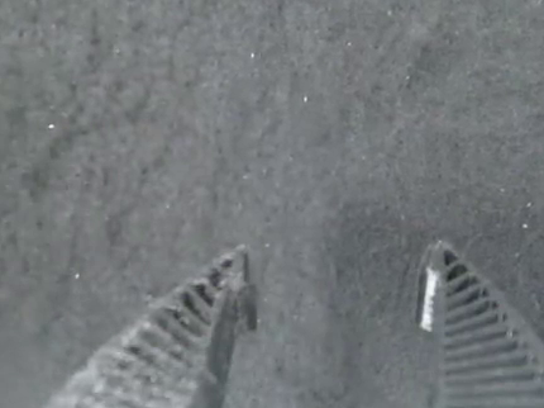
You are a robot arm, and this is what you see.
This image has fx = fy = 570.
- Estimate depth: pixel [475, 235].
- Looks like 0.146 m.
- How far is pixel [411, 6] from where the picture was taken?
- Roughly 0.151 m from the viewpoint.
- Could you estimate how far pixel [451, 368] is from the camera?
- It's about 0.099 m away.
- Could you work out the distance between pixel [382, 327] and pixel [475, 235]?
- 0.034 m
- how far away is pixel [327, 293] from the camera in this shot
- The depth is 0.151 m.
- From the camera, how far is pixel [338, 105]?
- That's 0.152 m.
